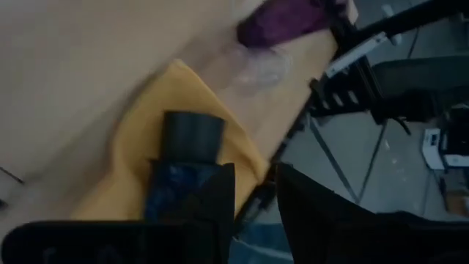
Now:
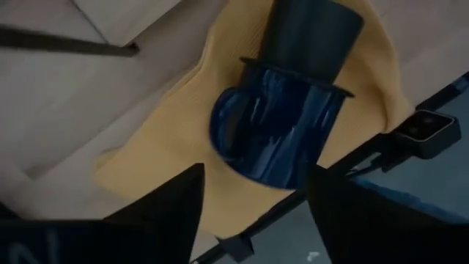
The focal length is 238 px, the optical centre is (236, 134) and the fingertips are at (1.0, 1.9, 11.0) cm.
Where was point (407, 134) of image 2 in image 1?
[271, 181]
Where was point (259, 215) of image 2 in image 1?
out of view
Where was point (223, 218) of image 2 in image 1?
out of view
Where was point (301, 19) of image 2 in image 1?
[190, 127]
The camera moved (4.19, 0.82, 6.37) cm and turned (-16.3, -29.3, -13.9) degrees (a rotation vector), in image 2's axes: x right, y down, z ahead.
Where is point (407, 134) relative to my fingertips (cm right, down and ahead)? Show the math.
In image 1: (271, 181)
Lens distortion: small
With the camera's turn undone = (271, 181) rotated by (16.3, 29.3, 13.9) degrees = (409, 140)
Shift in y = 140 − 134 = 6 px, too small to triangulate
Depth ≈ 28.1 cm
Right of the camera ≈ 20.5 cm
Down from the camera ≈ 0.1 cm
From the fingertips = (right, down, depth) − fingertips = (20.5, 0.1, 28.1) − (1.0, 1.9, 11.0) = (19.5, -1.8, 17.1) cm
Would the fingertips close on that exact spot? no
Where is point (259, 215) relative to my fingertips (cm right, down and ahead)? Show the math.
In image 1: out of view, so can't triangulate
Depth ≈ 30.1 cm
Right of the camera = (x − centre x) × depth / focal length = (259 − 236) × 30.1 / 238 = 2.9 cm
Down from the camera = (y − centre y) × depth / focal length = (215 − 134) × 30.1 / 238 = 10.2 cm
From the fingertips = (right, down, depth) − fingertips = (2.9, 10.2, 30.1) − (1.0, 1.9, 11.0) = (1.9, 8.3, 19.1) cm
Would the fingertips close on that exact spot? no
